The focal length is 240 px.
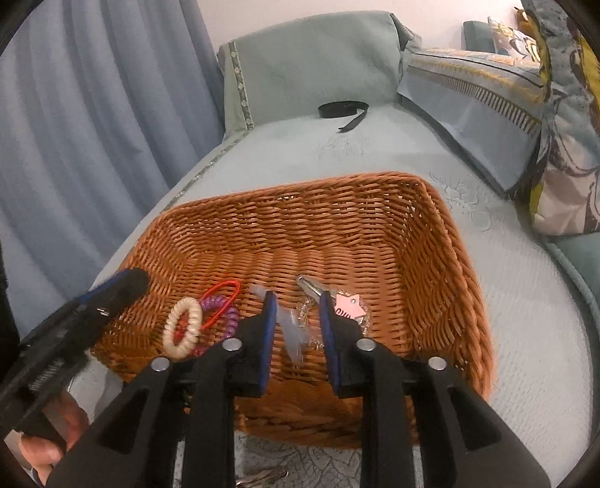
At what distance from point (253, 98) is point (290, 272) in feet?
3.006

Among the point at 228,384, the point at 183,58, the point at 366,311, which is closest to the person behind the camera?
the point at 228,384

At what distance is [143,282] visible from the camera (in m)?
0.120

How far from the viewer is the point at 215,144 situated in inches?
36.28

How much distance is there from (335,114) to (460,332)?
796mm

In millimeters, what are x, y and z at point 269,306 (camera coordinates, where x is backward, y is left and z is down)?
(-104, 14, 28)

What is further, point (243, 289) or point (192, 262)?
point (192, 262)

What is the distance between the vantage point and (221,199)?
0.749ft

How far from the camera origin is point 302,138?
56.5cm

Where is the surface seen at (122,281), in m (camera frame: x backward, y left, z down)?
(-0.108, 0.103, 0.022)

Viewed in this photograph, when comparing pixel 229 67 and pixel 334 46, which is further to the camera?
pixel 229 67

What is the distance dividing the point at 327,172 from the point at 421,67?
0.578 metres

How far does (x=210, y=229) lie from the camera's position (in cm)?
24.8

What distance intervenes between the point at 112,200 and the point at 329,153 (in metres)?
0.557

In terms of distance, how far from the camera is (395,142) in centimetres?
42.9

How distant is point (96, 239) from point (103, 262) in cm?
6.9

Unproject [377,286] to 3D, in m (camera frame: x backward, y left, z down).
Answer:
(-0.176, -0.060, 0.033)

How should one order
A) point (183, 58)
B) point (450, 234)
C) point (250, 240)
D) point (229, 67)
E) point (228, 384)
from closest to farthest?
point (228, 384) → point (450, 234) → point (250, 240) → point (183, 58) → point (229, 67)

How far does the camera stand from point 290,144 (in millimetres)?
547

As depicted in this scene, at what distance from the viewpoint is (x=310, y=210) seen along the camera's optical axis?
0.212 metres

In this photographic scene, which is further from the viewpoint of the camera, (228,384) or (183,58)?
(183,58)

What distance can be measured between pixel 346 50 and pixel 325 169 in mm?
702

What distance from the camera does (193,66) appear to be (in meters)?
0.737
